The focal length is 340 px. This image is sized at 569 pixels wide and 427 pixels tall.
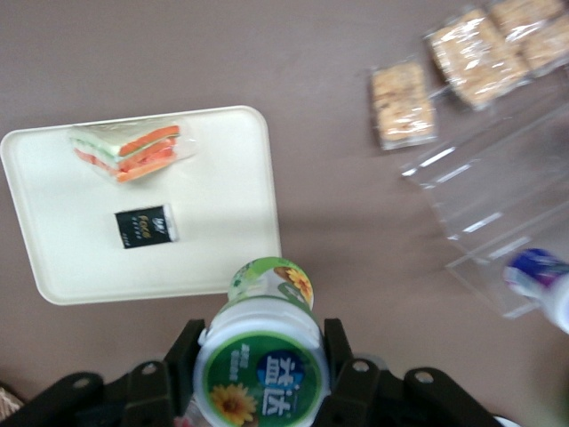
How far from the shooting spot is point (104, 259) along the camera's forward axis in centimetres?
52.5

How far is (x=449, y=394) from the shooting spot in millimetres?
90

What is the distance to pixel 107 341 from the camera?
1.829 feet

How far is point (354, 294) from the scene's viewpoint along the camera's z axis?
0.526 meters

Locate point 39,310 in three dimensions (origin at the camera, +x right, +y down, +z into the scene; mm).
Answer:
(-403, 156, 549)

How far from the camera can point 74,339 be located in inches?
22.00

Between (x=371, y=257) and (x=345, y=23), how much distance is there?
325mm

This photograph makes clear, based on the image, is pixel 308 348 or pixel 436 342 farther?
pixel 436 342

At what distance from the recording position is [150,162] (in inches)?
17.27

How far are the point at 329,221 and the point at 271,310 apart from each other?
14.64 inches

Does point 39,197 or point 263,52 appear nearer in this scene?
point 263,52

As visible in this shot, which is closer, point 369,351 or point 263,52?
point 263,52

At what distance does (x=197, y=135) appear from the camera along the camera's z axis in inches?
18.88

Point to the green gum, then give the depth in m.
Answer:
(262,361), 0.131 m

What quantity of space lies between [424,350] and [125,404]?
550 millimetres

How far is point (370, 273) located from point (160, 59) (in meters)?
0.426

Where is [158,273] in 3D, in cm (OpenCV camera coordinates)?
(-20.0, 9.2, 52.7)

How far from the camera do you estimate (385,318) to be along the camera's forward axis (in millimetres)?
533
